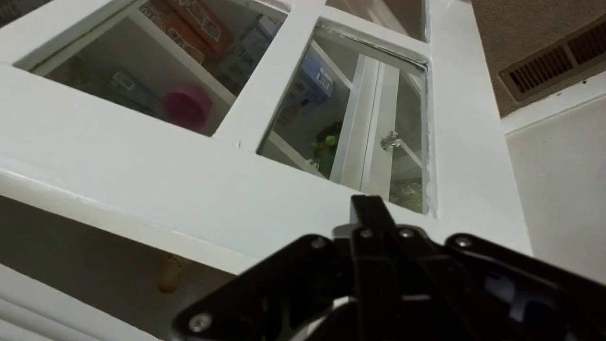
* **the surface at column 236, row 317 z-depth (cm):** 8.7
* **camera proximity the surface at column 221, row 299 vs the surface at column 465, row 241:** surface at column 221, row 299
* **the surface at column 525, row 128 distance from the surface at column 221, row 299 (cm):** 124.5
* **the surface at column 462, row 235 distance to camera (cm):** 12.5
* **depth to the surface at column 565, row 166 (cm):** 94.6
* **closest to lens, the surface at column 525, row 128 or the surface at column 26, row 309:** surface at column 26, row 309
* **the surface at column 565, row 166–the surface at column 236, row 317 distance (cm):** 112.4
* **Distance (the surface at column 462, row 235, the surface at column 26, row 309) (cm):** 25.7
